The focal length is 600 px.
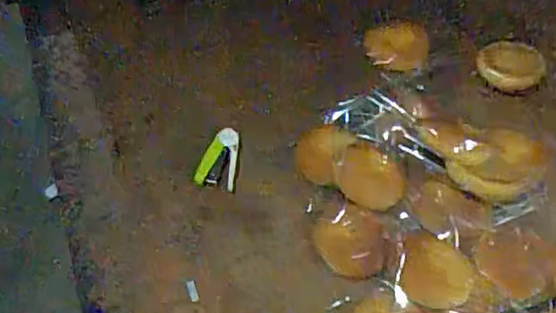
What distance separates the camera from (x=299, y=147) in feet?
2.727

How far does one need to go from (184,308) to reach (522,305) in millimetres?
405

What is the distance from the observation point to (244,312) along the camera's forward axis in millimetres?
714

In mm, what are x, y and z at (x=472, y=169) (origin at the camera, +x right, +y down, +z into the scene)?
(242, 16, 783)

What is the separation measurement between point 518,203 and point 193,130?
1.424 feet

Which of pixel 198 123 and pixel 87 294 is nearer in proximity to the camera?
pixel 87 294

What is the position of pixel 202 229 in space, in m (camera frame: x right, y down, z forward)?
(-0.095, 0.092, 0.752)

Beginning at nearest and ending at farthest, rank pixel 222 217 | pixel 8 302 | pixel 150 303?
pixel 8 302, pixel 150 303, pixel 222 217

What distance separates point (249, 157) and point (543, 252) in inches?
15.10

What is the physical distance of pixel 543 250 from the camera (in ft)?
2.515

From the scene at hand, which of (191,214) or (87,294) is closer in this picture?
(87,294)

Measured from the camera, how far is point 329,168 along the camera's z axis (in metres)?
0.839

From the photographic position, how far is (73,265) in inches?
26.40

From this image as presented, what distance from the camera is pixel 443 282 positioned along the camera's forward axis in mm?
715

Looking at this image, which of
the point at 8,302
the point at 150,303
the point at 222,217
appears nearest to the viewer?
the point at 8,302

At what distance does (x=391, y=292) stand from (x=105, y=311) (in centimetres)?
33.4

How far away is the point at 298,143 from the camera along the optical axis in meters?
0.830

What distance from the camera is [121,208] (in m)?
0.732

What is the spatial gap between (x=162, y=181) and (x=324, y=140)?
224 millimetres

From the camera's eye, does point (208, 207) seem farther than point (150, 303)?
Yes

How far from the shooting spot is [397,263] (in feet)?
2.426

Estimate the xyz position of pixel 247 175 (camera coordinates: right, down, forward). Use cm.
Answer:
(-4.1, 2.6, 81.3)

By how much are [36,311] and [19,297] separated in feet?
0.078
